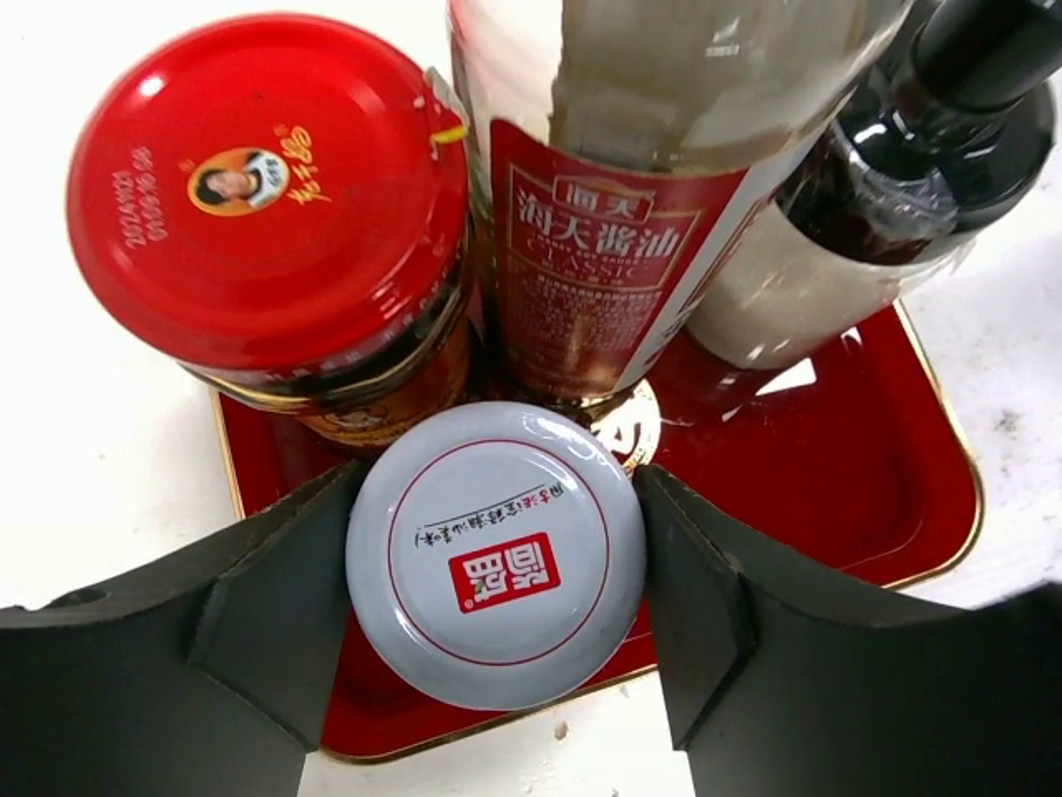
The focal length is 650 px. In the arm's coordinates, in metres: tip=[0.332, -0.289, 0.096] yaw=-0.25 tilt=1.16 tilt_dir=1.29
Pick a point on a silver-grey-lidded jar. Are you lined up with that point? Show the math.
Silver-grey-lidded jar: at (495, 557)
Spot straight below the gripper: (498, 479)
Gap right in the picture ≈ -0.001 m
Gap up in the picture ≈ -0.019 m
Picture right, in the arm's axes = (cos(yaw), sin(yaw)) = (cos(-0.25), sin(-0.25)) = (0.969, -0.247)
Picture up, in the arm's axes = (-sin(yaw), cos(yaw)) = (0.247, 0.969)
Move = gap right × picture right + gap up × picture up = -0.001 × (0.969, -0.247) + (-0.019) × (0.247, 0.969) = (-0.006, -0.018) m
Goal = tip + move = (0.332, -0.289) + (-0.006, -0.018) = (0.326, -0.307) m
Distance to move = √((-0.006)² + (-0.018)²) = 0.019 m
Lined up (within 0.02 m)? 0.019 < 0.02, so yes
